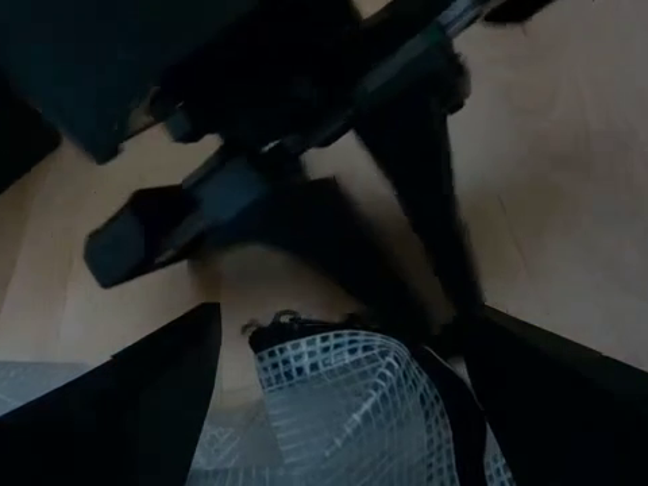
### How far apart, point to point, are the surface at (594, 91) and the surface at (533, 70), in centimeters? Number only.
2.6

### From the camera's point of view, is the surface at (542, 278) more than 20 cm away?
nope

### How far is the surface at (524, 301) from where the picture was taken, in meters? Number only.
0.145

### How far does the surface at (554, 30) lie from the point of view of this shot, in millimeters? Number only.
198

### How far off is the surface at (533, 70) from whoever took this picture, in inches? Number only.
7.5

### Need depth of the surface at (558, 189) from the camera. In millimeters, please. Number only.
160

